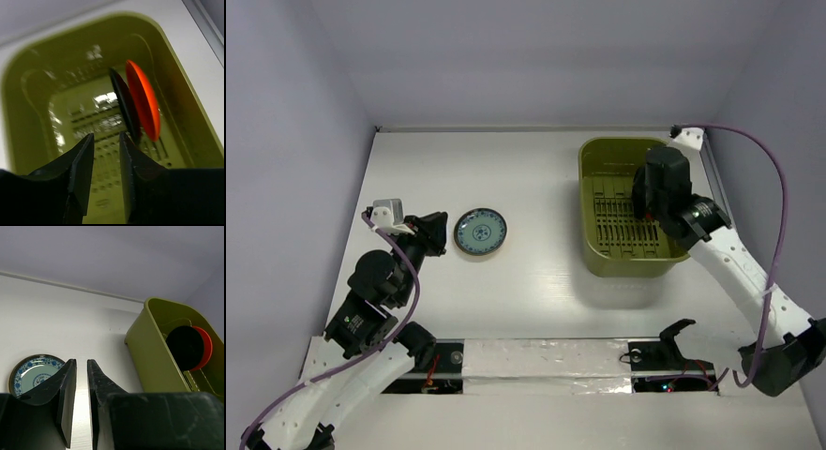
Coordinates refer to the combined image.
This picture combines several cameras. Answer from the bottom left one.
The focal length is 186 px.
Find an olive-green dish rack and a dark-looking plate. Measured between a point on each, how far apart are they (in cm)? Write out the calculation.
Olive-green dish rack: at (154, 354), depth ≈ 49.4 cm
Dark-looking plate: at (183, 348), depth ≈ 58.5 cm
Gap in the image plane ≈ 12.9 cm
Depth gap = 58.5 - 49.4 = 9.1 cm
Total distance = √(gap in the image plane² + depth gap²) = √(12.9² + 9.1²) = 15.8 cm
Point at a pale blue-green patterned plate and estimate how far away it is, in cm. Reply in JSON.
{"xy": [36, 373], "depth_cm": 44.1}
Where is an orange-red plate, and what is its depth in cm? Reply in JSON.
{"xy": [205, 346], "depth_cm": 55.6}
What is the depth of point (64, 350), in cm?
52.7
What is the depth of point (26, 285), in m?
0.632
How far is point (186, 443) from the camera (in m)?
0.029
